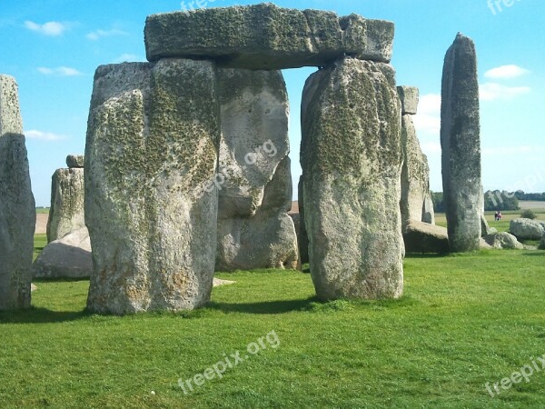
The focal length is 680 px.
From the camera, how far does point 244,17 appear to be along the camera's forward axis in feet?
26.2

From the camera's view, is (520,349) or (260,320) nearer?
(520,349)

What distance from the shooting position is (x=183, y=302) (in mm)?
7861

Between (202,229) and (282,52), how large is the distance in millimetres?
2320

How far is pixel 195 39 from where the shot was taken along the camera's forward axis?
7.96 metres

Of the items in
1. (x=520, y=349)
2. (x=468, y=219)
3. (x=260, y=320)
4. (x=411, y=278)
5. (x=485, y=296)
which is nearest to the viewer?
(x=520, y=349)

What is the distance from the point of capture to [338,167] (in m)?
8.17

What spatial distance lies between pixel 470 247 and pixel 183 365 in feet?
37.2

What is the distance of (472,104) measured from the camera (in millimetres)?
15958

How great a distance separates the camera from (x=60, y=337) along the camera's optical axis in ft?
22.2

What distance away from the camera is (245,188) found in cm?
1265

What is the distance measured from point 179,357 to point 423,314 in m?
2.97

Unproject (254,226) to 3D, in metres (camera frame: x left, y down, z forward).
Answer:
(0.34, 0.43, 13.00)

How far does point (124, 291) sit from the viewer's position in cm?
775

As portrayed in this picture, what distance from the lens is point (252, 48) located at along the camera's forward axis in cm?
802

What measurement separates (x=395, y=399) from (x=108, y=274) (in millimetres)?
4030

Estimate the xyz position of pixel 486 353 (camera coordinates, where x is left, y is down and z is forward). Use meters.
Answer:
(-1.87, 1.30, 6.01)

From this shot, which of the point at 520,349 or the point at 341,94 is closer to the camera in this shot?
the point at 520,349

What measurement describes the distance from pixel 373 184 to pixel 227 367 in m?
3.40

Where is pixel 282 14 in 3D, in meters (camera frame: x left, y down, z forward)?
(-0.12, -2.26, 8.08)

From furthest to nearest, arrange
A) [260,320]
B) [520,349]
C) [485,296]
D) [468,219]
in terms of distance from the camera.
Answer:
1. [468,219]
2. [485,296]
3. [260,320]
4. [520,349]

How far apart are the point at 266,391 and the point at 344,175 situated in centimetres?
360

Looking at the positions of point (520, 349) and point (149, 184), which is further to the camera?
point (149, 184)
